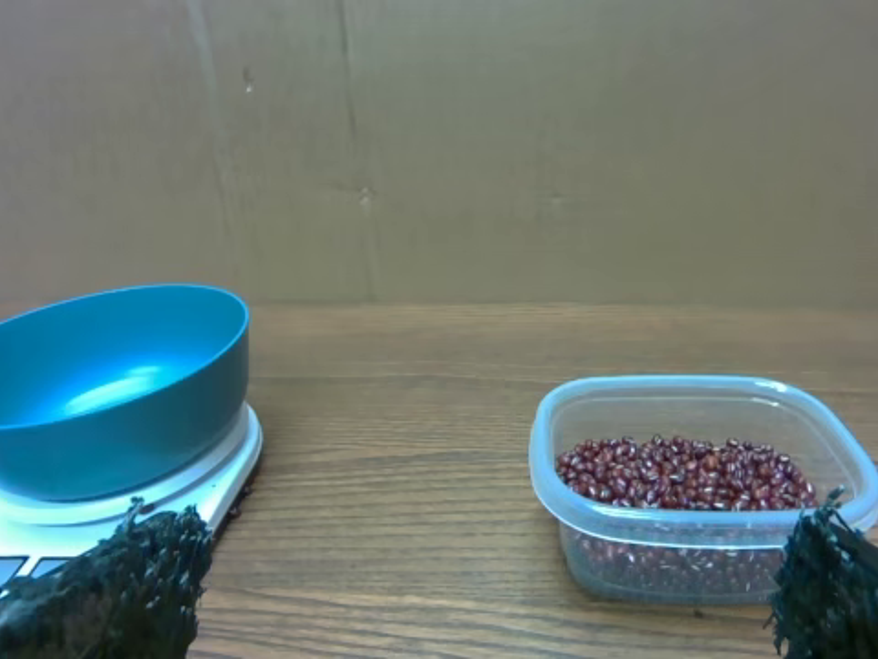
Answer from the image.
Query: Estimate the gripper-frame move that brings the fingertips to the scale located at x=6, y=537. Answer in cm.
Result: 26.4 centimetres to the left / 16.2 centimetres down / 16.5 centimetres forward
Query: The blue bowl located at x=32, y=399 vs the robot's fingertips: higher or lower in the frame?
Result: Higher
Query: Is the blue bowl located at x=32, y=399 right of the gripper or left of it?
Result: Left
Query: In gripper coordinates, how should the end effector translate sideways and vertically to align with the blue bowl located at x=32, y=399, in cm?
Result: 29.7 centimetres to the left / 12.5 centimetres down
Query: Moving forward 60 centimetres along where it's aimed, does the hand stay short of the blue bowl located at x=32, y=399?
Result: No
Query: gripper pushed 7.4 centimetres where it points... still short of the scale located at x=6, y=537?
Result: Yes
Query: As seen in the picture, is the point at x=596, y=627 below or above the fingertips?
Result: Below
